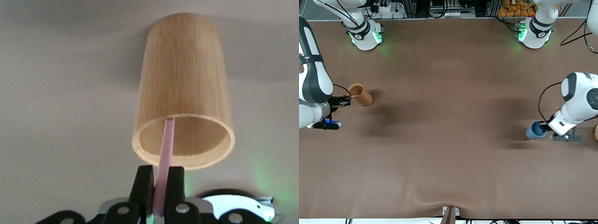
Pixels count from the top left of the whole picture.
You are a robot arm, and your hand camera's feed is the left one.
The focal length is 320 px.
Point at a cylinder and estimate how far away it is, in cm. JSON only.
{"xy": [183, 83], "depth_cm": 26.3}
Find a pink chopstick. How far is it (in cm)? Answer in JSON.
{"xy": [165, 152], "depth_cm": 18.7}
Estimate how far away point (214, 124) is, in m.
0.29
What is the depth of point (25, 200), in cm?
61.2
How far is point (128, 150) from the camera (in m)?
0.49
